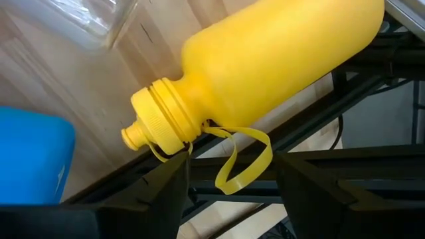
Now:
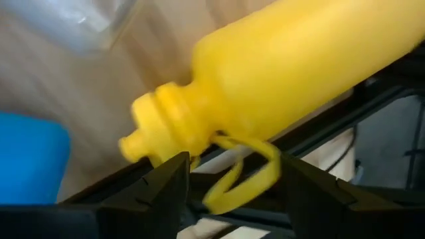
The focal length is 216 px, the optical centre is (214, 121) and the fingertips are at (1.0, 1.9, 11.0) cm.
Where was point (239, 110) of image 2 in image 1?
[226, 100]
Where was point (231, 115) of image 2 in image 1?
[220, 105]
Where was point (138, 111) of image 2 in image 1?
[136, 104]
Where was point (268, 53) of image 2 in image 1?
[249, 48]
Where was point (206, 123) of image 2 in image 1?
[198, 113]
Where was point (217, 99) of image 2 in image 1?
[206, 91]
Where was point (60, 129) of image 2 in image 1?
[64, 124]
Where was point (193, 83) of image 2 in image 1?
[184, 78]
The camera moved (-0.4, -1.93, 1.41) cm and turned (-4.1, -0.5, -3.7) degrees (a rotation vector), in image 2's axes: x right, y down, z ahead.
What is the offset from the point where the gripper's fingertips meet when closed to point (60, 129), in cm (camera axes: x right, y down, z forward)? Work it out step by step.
Same point in image 1: (64, 124)
Lens distortion: small
Without the rotation = (64, 124) rotated by (4.1, 0.5, 3.7) degrees = (67, 99)
Shift in y = 99 − 129 = -30 px
Pixels from centre = 99 − 121 = -22 px
Depth = (focal length × move down − pixels from centre × move ahead) ÷ shift = (216 × (-1.93) − (-22) × 1.41) ÷ (-30) = (-416.88 − (-31.02)) ÷ (-30) = -385.86 ÷ (-30) = 12.9 cm
Right of the camera = (x − centre x) × depth ÷ focal length = (60 − 214) × 12.9 ÷ 216 = -9.2 cm
Down from the camera = (y − centre y) × depth ÷ focal length = (129 − 121) × 12.9 ÷ 216 = 0.5 cm
From the fingertips = (right, down, depth) − fingertips = (-9.2, 0.5, 12.9) − (1.0, 1.9, 11.0) = (-10.2, -1.4, 1.9) cm
Between the fingers? no
